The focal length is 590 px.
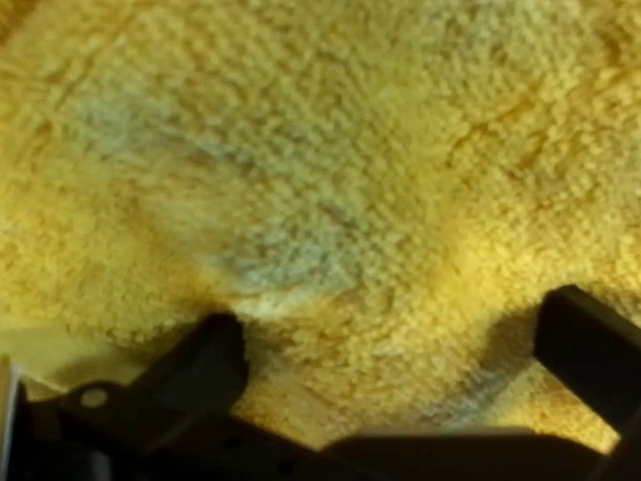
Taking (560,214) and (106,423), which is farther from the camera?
(560,214)

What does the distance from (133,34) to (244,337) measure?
0.070 metres

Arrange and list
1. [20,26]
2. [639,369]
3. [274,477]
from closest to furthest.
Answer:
1. [274,477]
2. [20,26]
3. [639,369]

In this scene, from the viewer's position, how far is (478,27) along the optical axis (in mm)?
112

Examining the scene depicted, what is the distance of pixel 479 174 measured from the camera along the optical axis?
128 mm

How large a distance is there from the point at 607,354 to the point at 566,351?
11 mm

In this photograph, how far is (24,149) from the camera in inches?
4.17

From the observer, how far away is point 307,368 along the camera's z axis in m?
0.139

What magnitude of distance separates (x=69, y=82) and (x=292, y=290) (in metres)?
0.061

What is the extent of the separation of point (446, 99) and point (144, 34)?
59 millimetres

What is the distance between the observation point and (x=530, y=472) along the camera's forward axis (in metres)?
0.090

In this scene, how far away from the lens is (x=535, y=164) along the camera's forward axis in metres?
0.128

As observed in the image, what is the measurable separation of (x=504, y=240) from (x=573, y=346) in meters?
0.028

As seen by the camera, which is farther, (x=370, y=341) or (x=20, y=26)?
(x=370, y=341)

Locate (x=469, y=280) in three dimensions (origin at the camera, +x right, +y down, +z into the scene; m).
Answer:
(0.033, 0.009, 0.136)

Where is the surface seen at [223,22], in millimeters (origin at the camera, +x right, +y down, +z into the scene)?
(-16, -37, 98)

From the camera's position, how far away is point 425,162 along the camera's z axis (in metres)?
0.122

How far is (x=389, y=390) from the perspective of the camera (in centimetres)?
14.0

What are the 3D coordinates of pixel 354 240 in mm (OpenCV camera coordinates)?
(7, 0, 123)

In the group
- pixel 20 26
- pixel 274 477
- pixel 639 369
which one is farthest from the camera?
pixel 639 369

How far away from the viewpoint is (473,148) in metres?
0.125

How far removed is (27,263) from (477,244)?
97 mm
